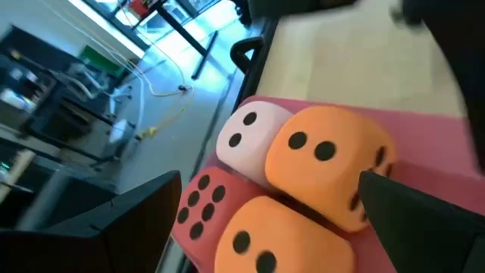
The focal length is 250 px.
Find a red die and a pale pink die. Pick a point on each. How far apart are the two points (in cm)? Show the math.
Red die: at (204, 208), depth ≈ 22.9 cm
Pale pink die: at (246, 140), depth ≈ 24.1 cm
Difference in the image plane ≈ 7.5 cm
Depth difference = 24.1 - 22.9 = 1.2 cm
Straight-line distance = √(difference in the image plane² + depth difference²) = √(7.5² + 1.2²) = 7.6 cm
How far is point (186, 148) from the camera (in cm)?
209.3
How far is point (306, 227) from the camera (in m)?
0.162
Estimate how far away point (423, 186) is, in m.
0.202
